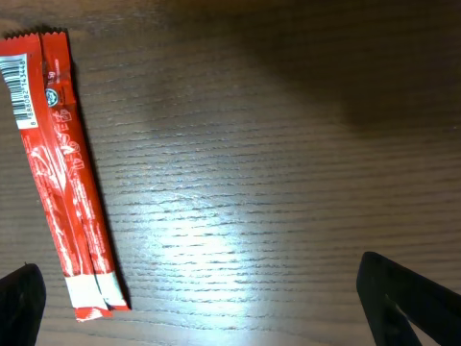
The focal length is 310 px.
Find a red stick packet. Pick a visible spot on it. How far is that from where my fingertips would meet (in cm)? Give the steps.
Where the fingertips would meet: at (192, 286), depth ≈ 9.5 cm
Red stick packet: at (30, 63), depth ≈ 13.6 cm
Ahead = object depth - fingertip depth = 13.6 - 9.5 = 4.1 cm
Right of the fingertips ≈ -7.1 cm
Down from the fingertips ≈ -8.2 cm
Total distance = √(ahead² + right² + down²) = √(4.1² + (-7.1)² + (-8.2)²) = 11.6 cm
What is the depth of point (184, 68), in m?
0.139
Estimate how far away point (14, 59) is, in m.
0.136
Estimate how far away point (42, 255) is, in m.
0.181
